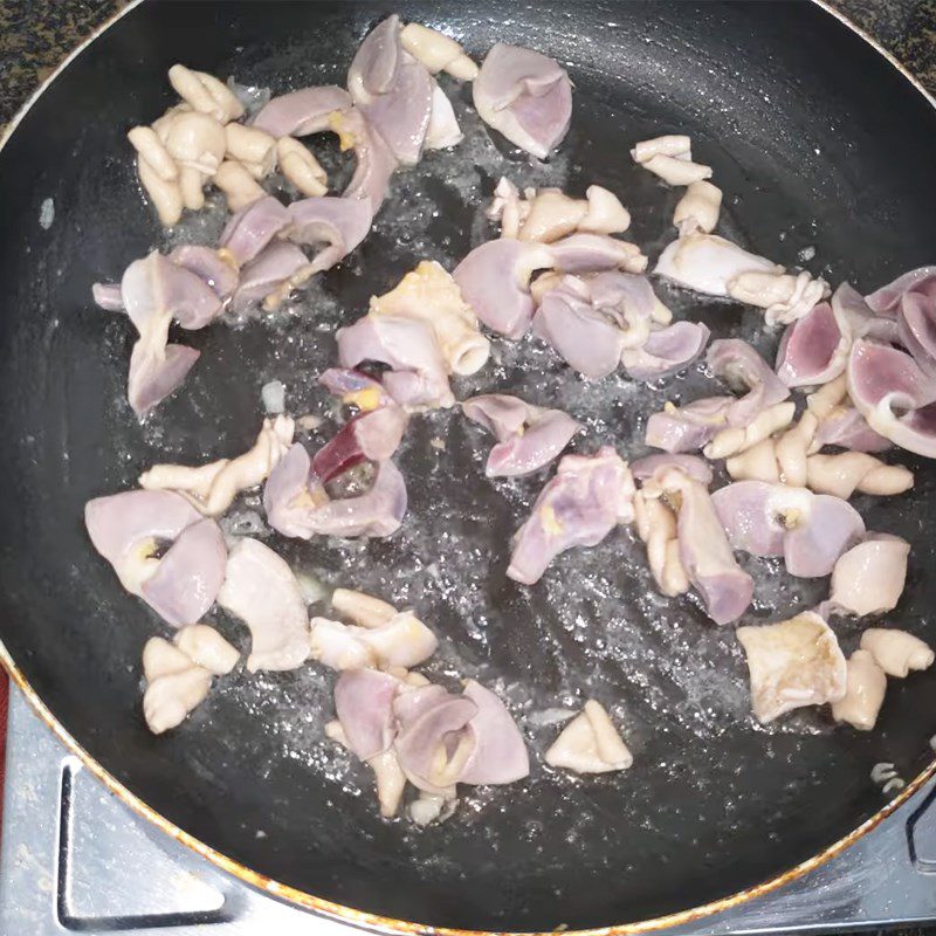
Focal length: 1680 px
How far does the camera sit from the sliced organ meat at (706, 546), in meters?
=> 0.507 meters
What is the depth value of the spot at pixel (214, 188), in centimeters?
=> 55.2 centimeters
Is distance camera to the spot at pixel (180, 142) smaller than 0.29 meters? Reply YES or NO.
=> NO
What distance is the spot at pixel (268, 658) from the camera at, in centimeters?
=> 49.7 centimeters
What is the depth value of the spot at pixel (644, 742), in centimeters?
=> 50.5 centimeters
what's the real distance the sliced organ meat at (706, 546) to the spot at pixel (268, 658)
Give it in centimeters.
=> 13.5 centimeters
